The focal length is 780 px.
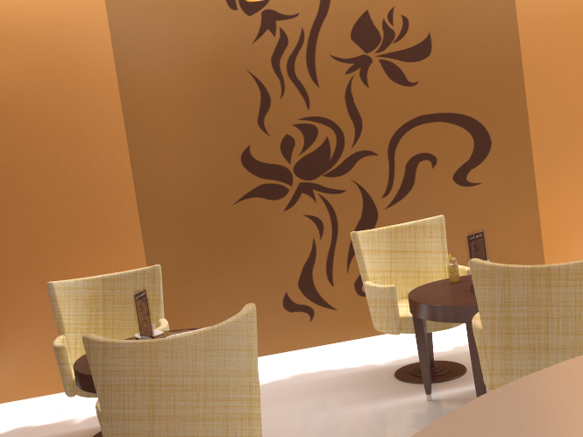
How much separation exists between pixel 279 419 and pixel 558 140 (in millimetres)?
3219

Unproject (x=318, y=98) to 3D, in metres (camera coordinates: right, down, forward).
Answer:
(0.20, -0.90, 5.86)

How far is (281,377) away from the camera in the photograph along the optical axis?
565 centimetres

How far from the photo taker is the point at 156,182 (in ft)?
18.5

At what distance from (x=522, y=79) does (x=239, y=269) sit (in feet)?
8.70

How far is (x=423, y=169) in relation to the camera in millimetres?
6060

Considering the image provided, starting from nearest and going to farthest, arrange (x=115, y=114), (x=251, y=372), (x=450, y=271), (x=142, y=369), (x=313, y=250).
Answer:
(x=142, y=369), (x=251, y=372), (x=450, y=271), (x=115, y=114), (x=313, y=250)

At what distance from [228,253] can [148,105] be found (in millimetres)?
1240

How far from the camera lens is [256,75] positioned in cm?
575

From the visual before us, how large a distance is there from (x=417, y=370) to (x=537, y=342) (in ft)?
6.24

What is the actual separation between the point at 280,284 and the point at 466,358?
144 centimetres

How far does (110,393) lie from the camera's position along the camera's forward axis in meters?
3.07

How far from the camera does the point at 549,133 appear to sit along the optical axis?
6.25 m

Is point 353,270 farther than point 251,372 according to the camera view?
Yes

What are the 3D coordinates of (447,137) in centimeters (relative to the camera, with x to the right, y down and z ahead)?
(120, -62, 608)

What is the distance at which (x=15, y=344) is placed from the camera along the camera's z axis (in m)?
5.52

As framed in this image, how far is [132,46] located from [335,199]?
6.16ft

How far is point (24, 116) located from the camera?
5.44 meters

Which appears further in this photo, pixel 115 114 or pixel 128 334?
pixel 115 114

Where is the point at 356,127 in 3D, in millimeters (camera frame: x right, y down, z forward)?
(488, -690, 5932)

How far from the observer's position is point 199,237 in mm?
5743

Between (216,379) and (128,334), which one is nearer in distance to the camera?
(216,379)

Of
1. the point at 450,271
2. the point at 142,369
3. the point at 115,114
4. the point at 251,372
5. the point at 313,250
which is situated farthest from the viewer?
the point at 313,250
